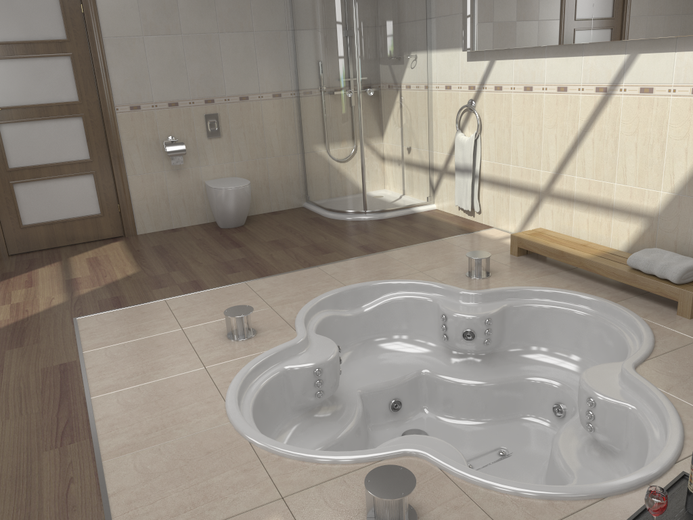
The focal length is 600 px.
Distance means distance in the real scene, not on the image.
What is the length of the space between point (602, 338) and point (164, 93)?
3776mm

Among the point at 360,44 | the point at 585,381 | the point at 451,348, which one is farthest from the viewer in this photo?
the point at 360,44

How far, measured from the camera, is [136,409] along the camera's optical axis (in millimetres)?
2437

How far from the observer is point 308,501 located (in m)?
1.86

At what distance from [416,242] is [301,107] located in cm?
181

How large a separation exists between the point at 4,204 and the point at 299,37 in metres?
2.71

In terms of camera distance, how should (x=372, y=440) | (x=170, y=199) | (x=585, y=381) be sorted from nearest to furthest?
(x=585, y=381) → (x=372, y=440) → (x=170, y=199)

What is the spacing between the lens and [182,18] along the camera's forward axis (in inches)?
190

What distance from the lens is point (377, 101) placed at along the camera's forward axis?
4828mm

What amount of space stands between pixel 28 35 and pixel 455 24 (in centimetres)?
317

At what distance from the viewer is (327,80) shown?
16.0ft

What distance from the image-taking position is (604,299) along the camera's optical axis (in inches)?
124

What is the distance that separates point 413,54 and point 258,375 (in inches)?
125

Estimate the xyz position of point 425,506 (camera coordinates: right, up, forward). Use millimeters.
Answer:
(238, -742, 1810)

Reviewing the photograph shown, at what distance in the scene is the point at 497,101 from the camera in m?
4.33

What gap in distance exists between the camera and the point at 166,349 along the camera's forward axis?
2.95 m

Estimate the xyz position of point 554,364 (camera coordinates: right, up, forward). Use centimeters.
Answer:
(115, -58, 331)

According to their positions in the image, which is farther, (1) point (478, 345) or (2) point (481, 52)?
(2) point (481, 52)

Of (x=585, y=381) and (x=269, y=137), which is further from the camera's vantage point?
(x=269, y=137)

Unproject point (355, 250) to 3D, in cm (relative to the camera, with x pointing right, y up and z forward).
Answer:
(7, 7, 428)

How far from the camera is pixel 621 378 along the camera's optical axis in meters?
2.48

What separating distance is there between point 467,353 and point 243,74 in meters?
3.16

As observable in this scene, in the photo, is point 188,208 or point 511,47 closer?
point 511,47
